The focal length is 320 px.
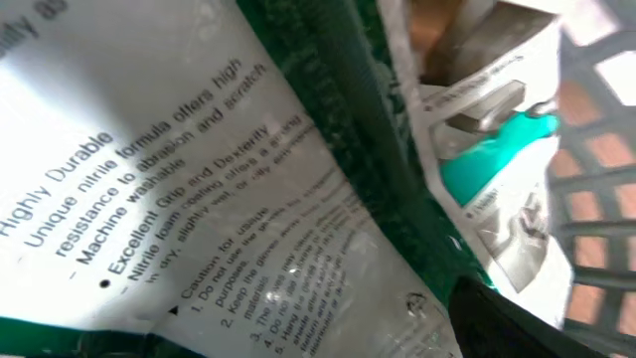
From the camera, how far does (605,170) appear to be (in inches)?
6.12

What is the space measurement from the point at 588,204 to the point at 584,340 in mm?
69

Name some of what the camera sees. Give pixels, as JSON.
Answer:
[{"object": "crumpled white-and-teal packet", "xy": [487, 164]}, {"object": "flat glove package", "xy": [200, 200]}]

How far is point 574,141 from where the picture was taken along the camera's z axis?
6.13 inches

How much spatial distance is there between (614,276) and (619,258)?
0.038 feet

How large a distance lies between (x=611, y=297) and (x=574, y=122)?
0.290 ft

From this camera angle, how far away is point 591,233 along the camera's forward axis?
0.180m

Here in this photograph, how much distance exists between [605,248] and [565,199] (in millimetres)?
32

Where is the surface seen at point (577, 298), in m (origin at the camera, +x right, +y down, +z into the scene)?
(0.133, 0.062, 0.165)

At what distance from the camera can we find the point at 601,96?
0.136 m

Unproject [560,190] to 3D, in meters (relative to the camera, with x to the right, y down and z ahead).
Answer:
(0.134, 0.006, 0.177)

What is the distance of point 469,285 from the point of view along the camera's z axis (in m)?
0.086

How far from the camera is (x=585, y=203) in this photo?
0.173m

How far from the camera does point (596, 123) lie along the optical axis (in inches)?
5.70

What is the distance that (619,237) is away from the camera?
17.2 centimetres
